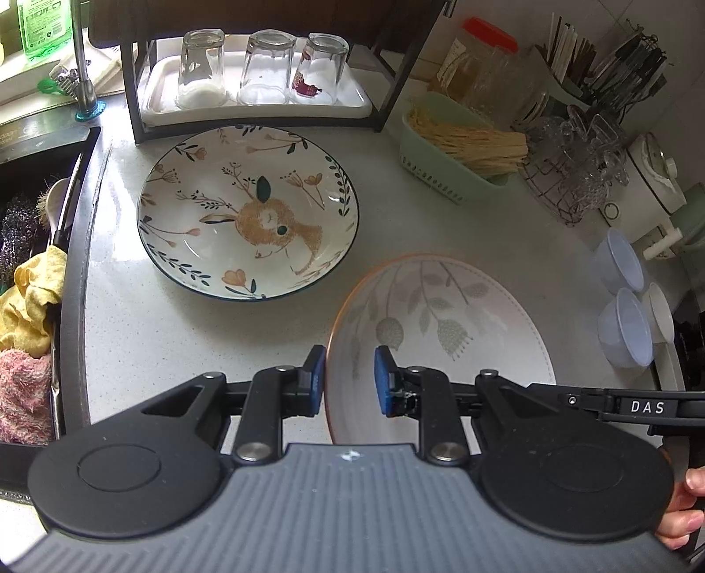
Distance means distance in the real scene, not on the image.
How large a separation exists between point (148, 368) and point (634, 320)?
0.602m

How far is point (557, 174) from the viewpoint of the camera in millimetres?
431

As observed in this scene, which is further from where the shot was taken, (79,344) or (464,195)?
(464,195)

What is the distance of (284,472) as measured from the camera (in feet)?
0.177

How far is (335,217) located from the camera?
0.938ft

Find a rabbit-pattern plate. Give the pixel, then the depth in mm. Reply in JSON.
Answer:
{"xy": [246, 211], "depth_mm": 269}

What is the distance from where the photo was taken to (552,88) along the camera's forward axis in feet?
1.412

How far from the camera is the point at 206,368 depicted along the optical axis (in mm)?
210

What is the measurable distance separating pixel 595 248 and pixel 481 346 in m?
0.414

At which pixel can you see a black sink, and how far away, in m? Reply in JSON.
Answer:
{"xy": [74, 264], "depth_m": 0.205}

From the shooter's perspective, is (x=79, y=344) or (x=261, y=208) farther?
(x=261, y=208)

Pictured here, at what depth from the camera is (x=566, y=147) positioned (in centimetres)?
40.0

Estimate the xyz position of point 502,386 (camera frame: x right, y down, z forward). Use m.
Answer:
(0.047, 0.034, 0.090)

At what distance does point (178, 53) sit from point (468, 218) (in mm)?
446

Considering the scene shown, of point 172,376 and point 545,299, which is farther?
point 545,299

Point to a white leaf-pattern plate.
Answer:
(440, 317)

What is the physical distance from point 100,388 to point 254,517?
0.703ft

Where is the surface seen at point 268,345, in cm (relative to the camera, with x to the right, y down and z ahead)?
(-6.0, 4.9, 23.2)

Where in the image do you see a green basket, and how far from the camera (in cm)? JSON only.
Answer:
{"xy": [458, 150], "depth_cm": 33.0}

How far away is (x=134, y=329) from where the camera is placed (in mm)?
204

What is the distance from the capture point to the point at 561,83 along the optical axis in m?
0.420
